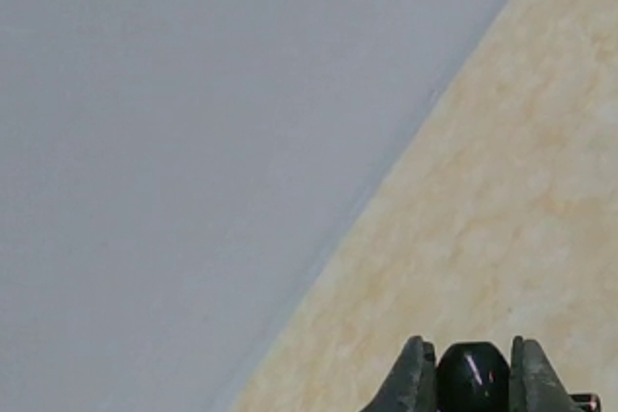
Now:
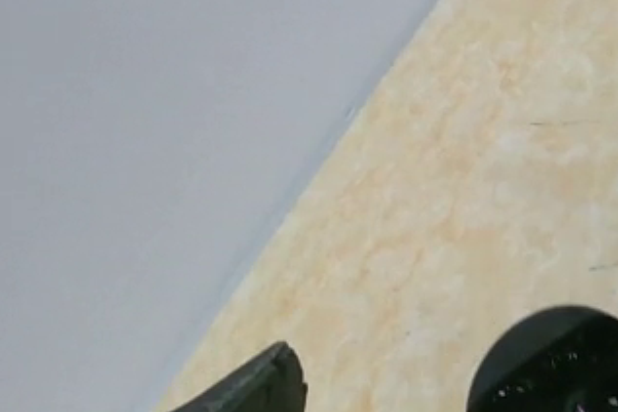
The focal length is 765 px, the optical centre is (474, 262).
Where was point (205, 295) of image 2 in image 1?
[288, 283]
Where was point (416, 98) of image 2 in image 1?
[503, 77]
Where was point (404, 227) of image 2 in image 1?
[499, 204]
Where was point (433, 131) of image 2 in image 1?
[524, 108]
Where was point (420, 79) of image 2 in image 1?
[506, 58]
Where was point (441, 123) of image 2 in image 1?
[532, 100]
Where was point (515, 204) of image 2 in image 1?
out of view
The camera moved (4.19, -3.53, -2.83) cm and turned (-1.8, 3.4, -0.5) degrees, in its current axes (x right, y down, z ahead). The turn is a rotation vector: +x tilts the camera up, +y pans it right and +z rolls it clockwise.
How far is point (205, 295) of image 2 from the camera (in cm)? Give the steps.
Match in image 1: (288, 283)
Lens distortion: small
Corrected for the turn = (288, 283) rotated by (1.8, -3.4, 0.5) degrees = (239, 257)
Shift in y = 257 − 295 = -38 px
Pixels from centre = 257 − 262 = -5 px
Depth = (focal length × move down − pixels from centre × move ahead) ÷ shift = (765 × (-3.53) − (-5) × (-2.83)) ÷ (-38) = (-2700.45 − 14.15) ÷ (-38) = -2714.6 ÷ (-38) = 71.4 cm
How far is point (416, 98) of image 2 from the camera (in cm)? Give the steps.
Match in image 1: (503, 77)
Lens distortion: small
Corrected for the turn = (503, 77) rotated by (1.8, -3.4, 0.5) degrees = (459, 52)
Shift in y = 52 − 98 = -46 px
Pixels from centre = 52 − 262 = -210 px
Depth = (focal length × move down − pixels from centre × move ahead) ÷ shift = (765 × (-3.53) − (-210) × (-2.83)) ÷ (-46) = (-2700.45 − 594.3) ÷ (-46) = -3294.75 ÷ (-46) = 71.6 cm
